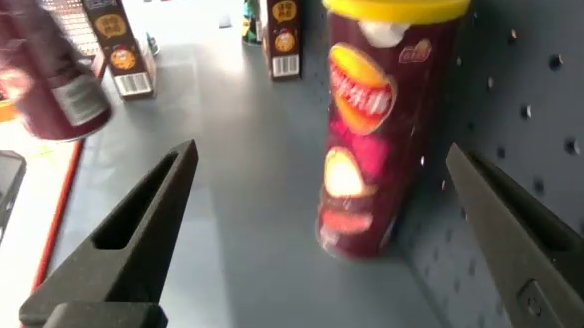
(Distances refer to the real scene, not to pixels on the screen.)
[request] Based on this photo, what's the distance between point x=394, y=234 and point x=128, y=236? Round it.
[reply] 26cm
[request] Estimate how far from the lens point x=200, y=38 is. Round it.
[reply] Its depth is about 62cm.
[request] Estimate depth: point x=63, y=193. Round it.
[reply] About 34cm.
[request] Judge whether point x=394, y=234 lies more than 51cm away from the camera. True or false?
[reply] False
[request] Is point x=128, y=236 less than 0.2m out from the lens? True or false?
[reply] True
